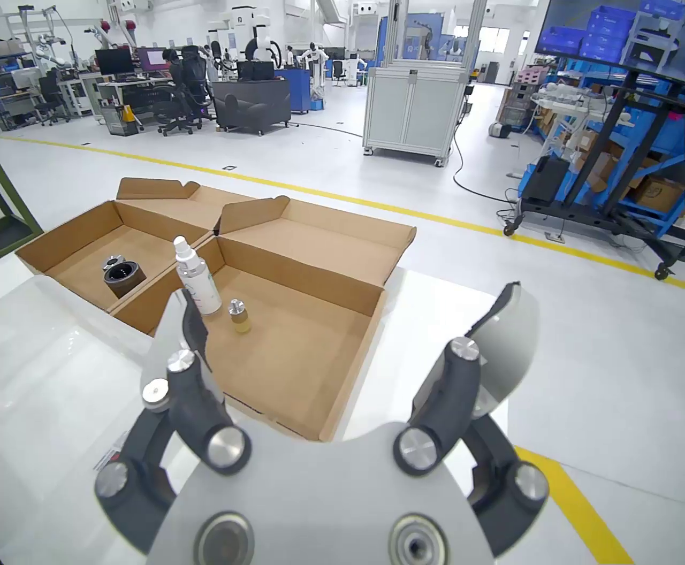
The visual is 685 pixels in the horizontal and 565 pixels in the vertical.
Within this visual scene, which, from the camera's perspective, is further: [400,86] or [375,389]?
[400,86]

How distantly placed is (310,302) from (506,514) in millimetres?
391

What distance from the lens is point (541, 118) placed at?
291.5cm

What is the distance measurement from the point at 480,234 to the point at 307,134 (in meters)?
2.537

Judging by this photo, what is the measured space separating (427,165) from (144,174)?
104.31 inches

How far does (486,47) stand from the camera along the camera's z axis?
13.111 feet

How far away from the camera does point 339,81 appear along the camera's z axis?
544.5 centimetres

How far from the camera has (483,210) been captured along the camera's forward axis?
1.813 metres

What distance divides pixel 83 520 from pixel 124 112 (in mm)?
4514

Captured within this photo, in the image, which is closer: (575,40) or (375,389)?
(375,389)

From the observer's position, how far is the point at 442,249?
1483 mm

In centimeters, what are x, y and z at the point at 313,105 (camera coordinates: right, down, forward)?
(-35.3, -276.4, 413.0)

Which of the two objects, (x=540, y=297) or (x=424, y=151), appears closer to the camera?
(x=540, y=297)

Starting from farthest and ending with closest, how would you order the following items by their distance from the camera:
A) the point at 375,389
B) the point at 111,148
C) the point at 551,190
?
the point at 111,148
the point at 551,190
the point at 375,389

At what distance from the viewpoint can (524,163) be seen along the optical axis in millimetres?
2459

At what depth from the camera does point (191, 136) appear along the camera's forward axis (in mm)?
3169

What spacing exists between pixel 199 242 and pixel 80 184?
2712 mm

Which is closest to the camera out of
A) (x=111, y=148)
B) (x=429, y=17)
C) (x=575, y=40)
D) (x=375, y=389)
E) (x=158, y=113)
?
(x=375, y=389)

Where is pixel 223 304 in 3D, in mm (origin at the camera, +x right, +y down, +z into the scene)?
(-188, 54, 430)

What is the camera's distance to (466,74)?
1854 mm

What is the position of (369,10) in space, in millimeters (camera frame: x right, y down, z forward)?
(582, -4315, 3916)

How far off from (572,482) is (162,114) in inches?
190.80

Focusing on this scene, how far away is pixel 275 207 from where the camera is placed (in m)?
0.603
